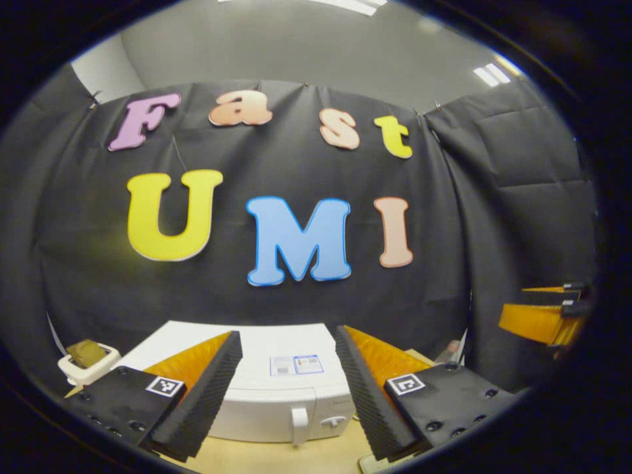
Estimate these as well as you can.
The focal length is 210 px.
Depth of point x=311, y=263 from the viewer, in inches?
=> Approx. 27 inches
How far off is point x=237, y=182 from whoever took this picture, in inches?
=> Approx. 25 inches
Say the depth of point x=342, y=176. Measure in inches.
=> Approx. 30 inches
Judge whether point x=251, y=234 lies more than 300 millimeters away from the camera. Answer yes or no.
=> Yes
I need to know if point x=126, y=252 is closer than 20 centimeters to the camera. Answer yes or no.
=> No
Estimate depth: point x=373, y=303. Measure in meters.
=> Approx. 0.72 meters
